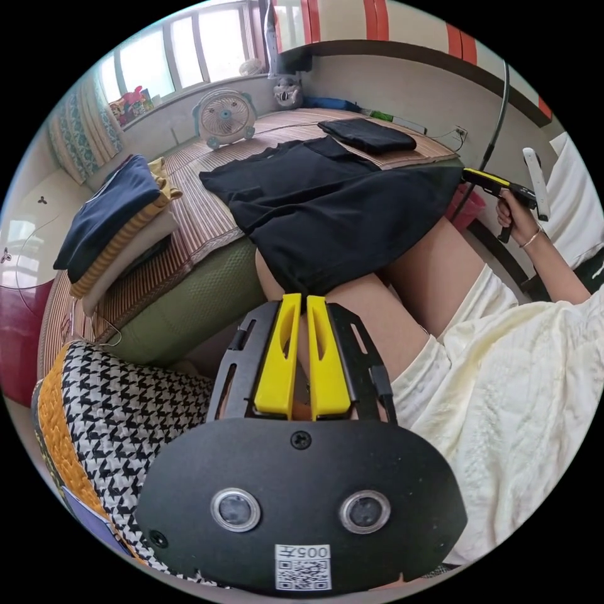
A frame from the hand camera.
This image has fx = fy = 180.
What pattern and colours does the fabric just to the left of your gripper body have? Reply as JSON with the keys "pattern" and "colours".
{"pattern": "houndstooth", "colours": ["black", "white"]}
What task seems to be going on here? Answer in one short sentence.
Someone appears to be folding clothes on a bed.
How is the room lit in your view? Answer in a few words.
Daylight from the window
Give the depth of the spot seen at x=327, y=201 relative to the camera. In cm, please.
27.7
